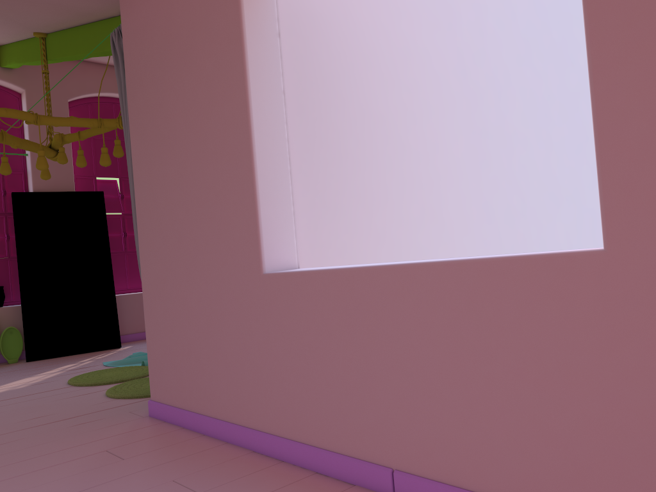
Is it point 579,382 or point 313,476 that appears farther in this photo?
point 313,476

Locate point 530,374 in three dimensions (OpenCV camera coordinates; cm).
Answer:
(65, 39, 182)

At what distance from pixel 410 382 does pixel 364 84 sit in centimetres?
209

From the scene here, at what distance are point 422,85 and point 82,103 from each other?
6204 millimetres

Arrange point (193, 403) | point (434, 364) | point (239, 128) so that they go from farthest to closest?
point (193, 403) > point (239, 128) > point (434, 364)

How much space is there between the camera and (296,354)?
106 inches

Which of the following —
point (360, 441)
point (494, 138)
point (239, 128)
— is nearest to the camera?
point (360, 441)

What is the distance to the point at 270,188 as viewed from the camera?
115 inches

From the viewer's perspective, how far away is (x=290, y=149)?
313 centimetres

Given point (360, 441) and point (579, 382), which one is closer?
point (579, 382)

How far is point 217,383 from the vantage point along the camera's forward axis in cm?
323

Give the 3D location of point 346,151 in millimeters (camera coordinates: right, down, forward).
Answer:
(110, -609, 3426)

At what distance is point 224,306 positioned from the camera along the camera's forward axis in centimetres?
314

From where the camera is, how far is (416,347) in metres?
2.16

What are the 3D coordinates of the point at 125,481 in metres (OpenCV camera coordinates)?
(-0.96, 1.08, 2.69)

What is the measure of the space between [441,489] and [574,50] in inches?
201

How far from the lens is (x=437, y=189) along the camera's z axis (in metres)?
4.02

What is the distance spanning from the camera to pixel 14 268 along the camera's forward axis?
25.0ft

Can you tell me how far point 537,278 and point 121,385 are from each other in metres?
4.09

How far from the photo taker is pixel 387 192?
366 centimetres

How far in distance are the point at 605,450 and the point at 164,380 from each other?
2804 millimetres

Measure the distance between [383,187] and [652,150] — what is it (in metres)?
2.17

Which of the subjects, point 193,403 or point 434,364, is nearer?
point 434,364
